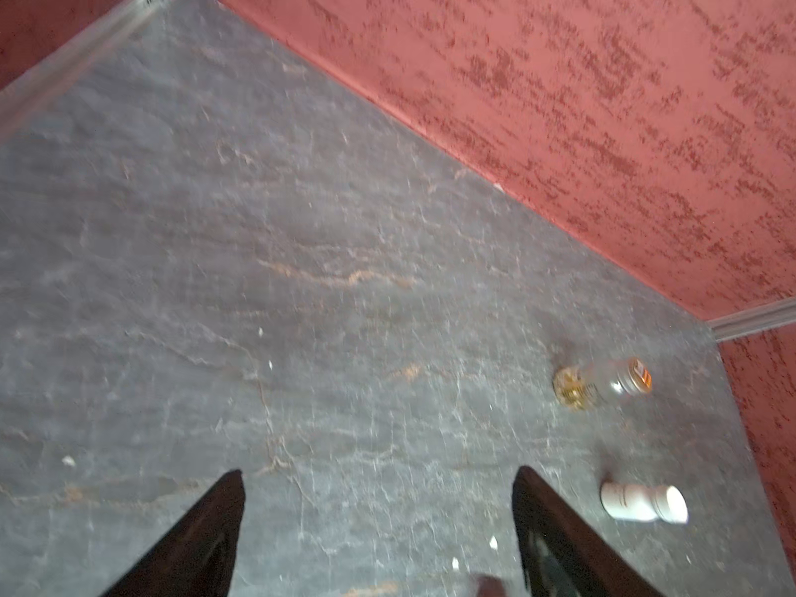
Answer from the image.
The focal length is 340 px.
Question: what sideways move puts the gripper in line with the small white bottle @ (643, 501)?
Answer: 0.296 m right

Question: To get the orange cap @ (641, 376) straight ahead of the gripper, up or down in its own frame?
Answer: Down

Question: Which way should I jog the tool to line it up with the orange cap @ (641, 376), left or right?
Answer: Right

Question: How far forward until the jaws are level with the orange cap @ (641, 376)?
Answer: 0.231 m

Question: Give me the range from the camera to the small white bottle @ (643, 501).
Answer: 0.370 m

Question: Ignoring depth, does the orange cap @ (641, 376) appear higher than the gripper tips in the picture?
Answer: Yes

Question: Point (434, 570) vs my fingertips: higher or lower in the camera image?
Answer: Lower

